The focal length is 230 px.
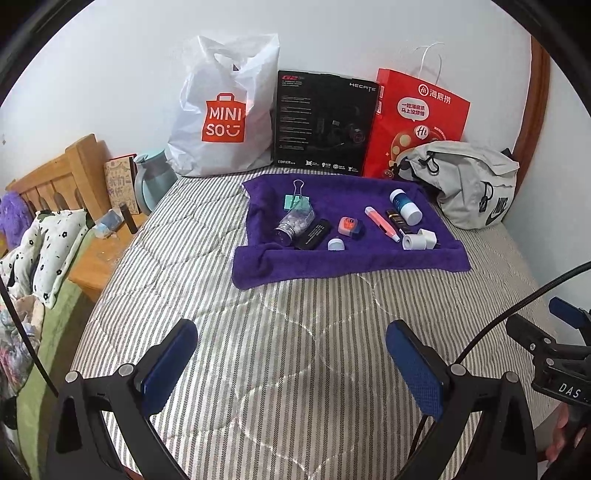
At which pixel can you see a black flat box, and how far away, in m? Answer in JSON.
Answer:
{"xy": [313, 234], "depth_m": 0.334}

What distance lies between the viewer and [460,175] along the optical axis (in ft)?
1.133

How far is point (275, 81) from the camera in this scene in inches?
14.00

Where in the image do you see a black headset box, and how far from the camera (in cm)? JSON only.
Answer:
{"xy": [324, 124], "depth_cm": 42.2}

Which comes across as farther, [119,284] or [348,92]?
[348,92]

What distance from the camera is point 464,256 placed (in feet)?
1.011

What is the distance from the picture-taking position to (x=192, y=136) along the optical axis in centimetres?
39.0

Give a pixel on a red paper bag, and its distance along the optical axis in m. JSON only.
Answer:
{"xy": [417, 122], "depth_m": 0.365}

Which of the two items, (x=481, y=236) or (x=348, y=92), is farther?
(x=481, y=236)

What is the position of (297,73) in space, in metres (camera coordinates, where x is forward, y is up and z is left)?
(0.343, 0.362, -0.010)

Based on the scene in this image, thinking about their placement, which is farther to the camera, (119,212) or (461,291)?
(119,212)

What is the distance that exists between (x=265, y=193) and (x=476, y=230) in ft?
1.613

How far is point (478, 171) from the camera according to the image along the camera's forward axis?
0.310 metres

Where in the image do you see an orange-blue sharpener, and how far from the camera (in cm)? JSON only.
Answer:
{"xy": [350, 227], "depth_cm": 33.9}

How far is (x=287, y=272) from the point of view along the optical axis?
0.289 m

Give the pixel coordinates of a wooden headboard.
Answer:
(55, 180)

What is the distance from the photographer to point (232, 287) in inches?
11.23

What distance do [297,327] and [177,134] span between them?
454 mm

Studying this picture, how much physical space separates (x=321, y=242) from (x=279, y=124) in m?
0.288

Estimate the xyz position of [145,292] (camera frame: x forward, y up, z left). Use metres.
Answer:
(0.266, -0.051, 0.205)

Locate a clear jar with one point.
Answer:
[294, 220]

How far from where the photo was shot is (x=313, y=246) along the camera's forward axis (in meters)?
0.323

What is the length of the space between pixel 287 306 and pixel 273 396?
0.359 feet
